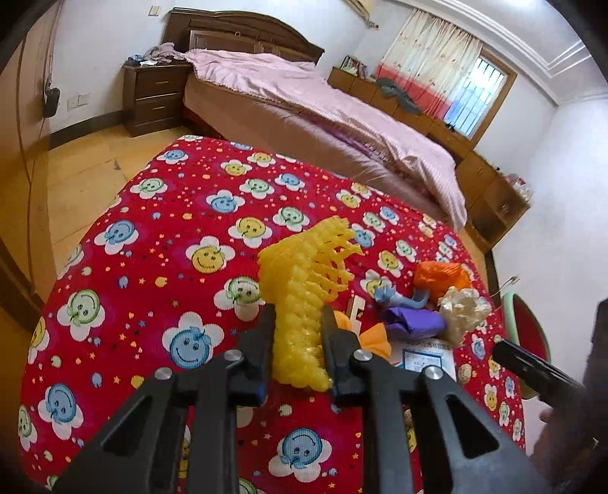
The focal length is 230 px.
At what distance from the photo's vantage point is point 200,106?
121.0 cm

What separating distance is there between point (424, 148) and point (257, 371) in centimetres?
177.7

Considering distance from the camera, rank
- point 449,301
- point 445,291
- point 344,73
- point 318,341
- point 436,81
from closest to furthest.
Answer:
1. point 318,341
2. point 449,301
3. point 445,291
4. point 436,81
5. point 344,73

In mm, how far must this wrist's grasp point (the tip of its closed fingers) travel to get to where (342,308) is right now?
72

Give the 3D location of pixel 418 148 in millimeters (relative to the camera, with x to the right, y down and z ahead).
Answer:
(754, -665, 1271)

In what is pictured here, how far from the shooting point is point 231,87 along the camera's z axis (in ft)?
3.438

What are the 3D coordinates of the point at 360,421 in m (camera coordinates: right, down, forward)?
(0.042, 0.121, 0.130)

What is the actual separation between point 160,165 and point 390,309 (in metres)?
0.289

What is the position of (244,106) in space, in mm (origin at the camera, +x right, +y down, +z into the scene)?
(-302, -771, 1048)

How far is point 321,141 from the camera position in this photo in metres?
0.929

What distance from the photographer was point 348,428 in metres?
0.125

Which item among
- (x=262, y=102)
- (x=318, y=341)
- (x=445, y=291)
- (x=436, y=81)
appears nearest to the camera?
(x=318, y=341)

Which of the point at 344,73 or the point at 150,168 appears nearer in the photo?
the point at 150,168

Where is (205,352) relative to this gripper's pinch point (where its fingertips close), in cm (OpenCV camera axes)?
(-6.1, 3.0, 0.0)

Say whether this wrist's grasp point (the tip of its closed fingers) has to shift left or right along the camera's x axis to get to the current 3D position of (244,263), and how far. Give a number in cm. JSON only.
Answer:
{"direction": "left", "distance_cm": 4.7}

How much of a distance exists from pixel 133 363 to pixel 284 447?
0.107 m

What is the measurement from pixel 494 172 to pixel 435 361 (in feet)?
10.199

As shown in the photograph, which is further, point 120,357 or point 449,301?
point 449,301

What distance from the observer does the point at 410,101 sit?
2.464 metres

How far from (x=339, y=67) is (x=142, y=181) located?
12.673ft

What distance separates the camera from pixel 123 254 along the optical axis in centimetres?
14.7

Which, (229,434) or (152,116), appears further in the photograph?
(152,116)

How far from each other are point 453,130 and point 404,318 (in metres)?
3.578

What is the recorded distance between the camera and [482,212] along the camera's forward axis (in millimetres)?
2174

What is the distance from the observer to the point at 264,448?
102mm

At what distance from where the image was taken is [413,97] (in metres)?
2.557

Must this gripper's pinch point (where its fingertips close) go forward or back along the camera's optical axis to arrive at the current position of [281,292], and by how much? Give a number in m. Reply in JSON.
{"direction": "back", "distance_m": 0.024}
